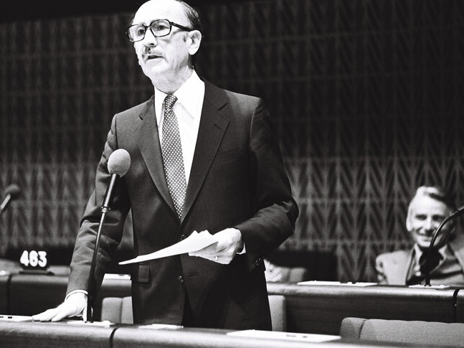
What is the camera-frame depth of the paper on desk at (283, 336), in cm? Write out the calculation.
Edge pixels: (227, 333), (337, 340)
Actual span parallel to the image plane ~ 25.7 cm
Span in the image = sqrt((337 - 227)**2 + (340 - 333)**2) = 110 px
Focal length ~ 1530 px
Depth = focal length * actual span / span in the image = 1530 * 25.7 / 110 = 357.5 cm
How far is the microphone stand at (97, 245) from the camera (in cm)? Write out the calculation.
Edge pixels: (115, 172), (87, 319)
Actual span parallel to the image plane ~ 39.9 cm
Span in the image = sqrt((115 - 87)**2 + (319 - 172)**2) = 150 px
Depth = focal length * actual span / span in the image = 1530 * 39.9 / 150 = 407.0 cm
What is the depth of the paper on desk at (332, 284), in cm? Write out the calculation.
Edge pixels: (297, 282), (377, 284)
Actual span parallel to the image plane ~ 35.6 cm
Span in the image = sqrt((377 - 297)**2 + (284 - 282)**2) = 80 px
Depth = focal length * actual span / span in the image = 1530 * 35.6 / 80 = 680.9 cm
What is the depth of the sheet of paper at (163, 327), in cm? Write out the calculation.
Edge pixels: (138, 326), (182, 327)
Actual span parallel to the image plane ~ 11.4 cm
Span in the image = sqrt((182 - 138)**2 + (327 - 326)**2) = 44 px
Depth = focal length * actual span / span in the image = 1530 * 11.4 / 44 = 396.4 cm
